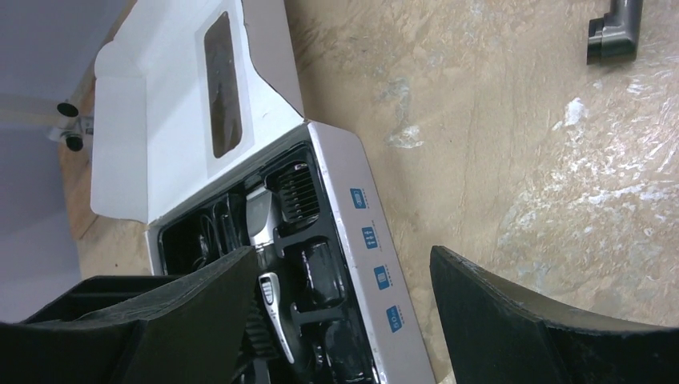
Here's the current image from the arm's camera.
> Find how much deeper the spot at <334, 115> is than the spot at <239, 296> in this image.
Looks like 190 mm.
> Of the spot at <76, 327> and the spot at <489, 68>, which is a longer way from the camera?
It would be the spot at <489, 68>.
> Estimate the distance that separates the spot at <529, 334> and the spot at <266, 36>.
I'd say 237 mm.
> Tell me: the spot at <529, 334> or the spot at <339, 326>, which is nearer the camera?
The nearer one is the spot at <529, 334>.
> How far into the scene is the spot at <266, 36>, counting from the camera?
Roughly 238 mm.
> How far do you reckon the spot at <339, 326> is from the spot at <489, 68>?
That's roughly 212 mm.
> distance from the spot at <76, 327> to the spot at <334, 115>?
They're about 277 mm apart.
